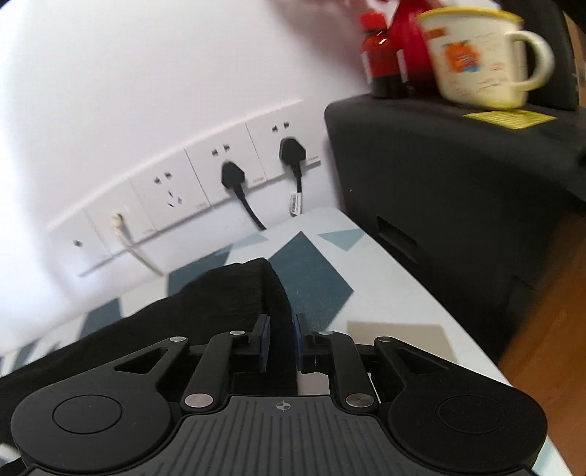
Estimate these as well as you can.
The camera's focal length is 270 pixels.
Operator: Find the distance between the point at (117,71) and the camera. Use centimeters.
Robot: 24.3 centimeters
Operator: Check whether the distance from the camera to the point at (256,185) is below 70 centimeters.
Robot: yes
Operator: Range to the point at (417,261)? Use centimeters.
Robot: 24.4 centimeters
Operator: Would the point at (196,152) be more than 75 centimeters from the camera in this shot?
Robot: no
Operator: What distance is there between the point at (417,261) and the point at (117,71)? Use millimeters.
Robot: 413 millimeters
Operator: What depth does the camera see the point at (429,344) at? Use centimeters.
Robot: 17.4 centimeters
